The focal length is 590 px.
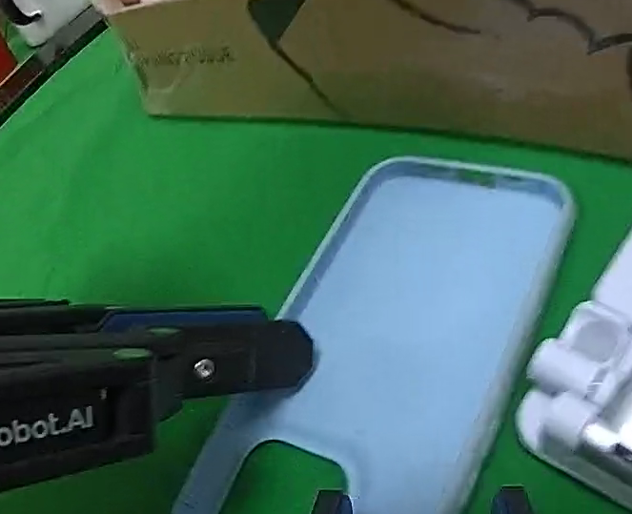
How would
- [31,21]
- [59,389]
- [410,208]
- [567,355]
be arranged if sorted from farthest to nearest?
[31,21], [410,208], [567,355], [59,389]

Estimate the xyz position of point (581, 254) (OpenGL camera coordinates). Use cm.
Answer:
(7.7, 0.2, -16.1)

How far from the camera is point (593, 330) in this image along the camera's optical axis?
0.418ft

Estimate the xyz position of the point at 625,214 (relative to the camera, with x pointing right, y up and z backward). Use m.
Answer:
(0.094, 0.016, -0.163)

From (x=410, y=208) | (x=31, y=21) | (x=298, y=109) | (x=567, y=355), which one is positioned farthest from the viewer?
(x=31, y=21)

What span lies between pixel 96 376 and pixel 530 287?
4.51 inches

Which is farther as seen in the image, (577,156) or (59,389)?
(577,156)

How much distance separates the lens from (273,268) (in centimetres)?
20.5

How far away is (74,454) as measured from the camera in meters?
0.099

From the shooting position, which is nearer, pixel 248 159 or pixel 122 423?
pixel 122 423

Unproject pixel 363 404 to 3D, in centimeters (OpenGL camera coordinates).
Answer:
(1.3, -4.1, -15.9)

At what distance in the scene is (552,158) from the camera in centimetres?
18.7

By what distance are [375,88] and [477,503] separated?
0.143 metres

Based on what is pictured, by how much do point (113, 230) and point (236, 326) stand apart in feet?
0.447

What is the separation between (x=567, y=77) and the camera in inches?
6.23

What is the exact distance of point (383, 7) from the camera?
172 millimetres

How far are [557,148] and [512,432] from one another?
0.335ft

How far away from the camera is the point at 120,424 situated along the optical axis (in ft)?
0.356

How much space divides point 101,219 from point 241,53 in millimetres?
107

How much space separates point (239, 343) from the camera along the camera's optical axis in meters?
0.152

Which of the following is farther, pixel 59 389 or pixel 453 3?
pixel 453 3

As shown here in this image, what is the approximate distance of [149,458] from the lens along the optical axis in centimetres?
17.9

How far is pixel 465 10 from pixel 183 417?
151mm
